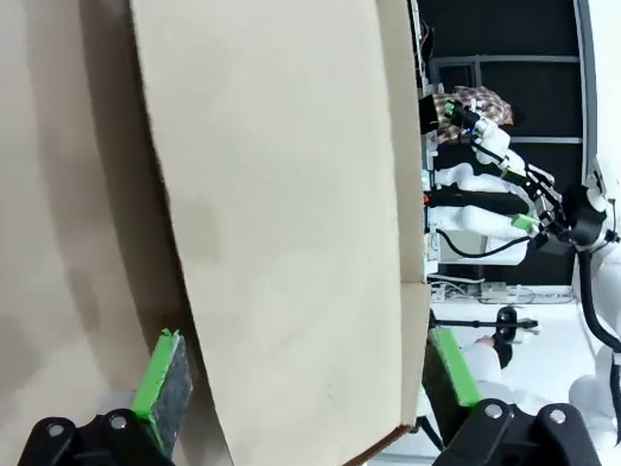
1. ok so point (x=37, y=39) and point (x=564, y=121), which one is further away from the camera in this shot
Point (x=564, y=121).
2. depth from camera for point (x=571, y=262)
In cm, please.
437.9 centimeters.
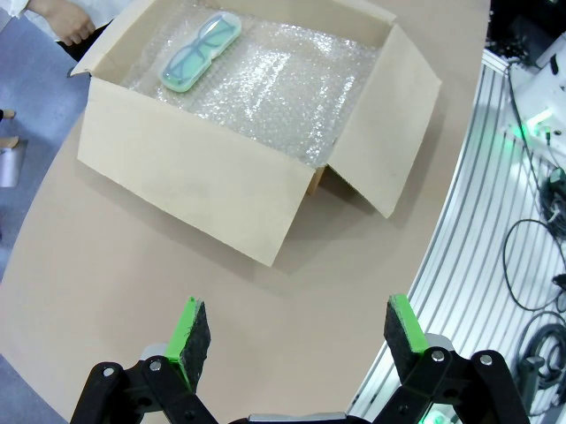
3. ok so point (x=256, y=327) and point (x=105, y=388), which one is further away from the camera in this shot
Point (x=256, y=327).
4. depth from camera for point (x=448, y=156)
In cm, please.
43.4 centimeters.
